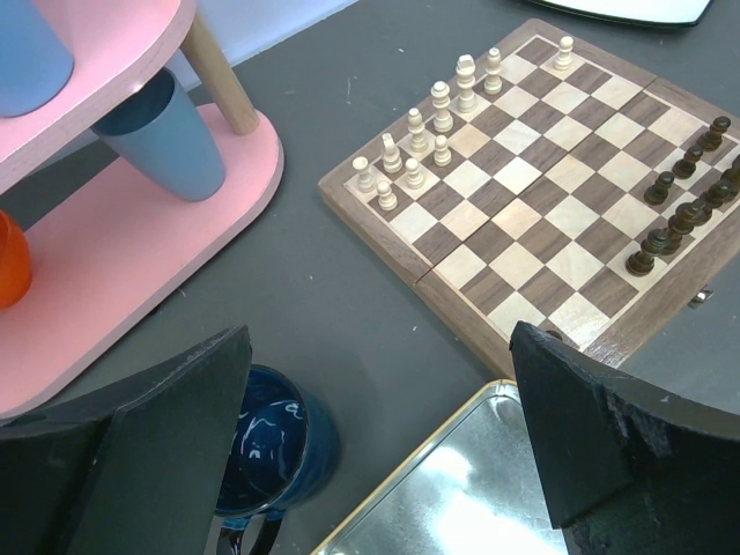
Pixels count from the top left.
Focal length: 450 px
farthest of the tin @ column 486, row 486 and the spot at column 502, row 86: The spot at column 502, row 86.
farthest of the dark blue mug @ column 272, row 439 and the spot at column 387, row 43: The spot at column 387, row 43.
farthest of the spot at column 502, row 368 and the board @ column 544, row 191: The board @ column 544, row 191.
